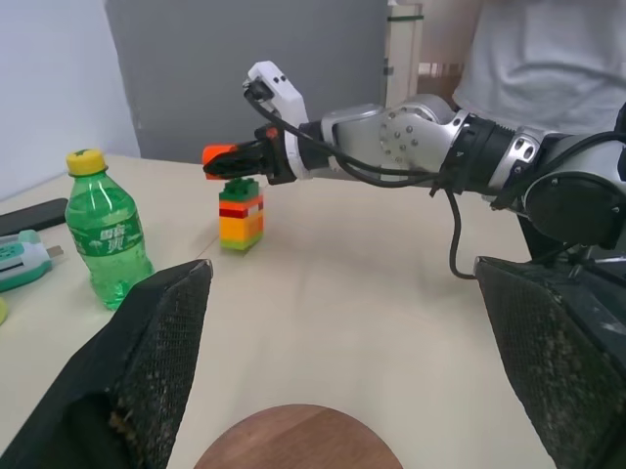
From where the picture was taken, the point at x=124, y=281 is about 374 mm away.
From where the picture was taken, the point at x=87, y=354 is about 61 mm away.
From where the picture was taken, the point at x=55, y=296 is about 395 mm away.
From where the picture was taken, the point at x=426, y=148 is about 310 mm away.
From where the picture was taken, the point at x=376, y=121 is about 325 mm away.
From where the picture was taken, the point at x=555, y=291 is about 69 mm away.
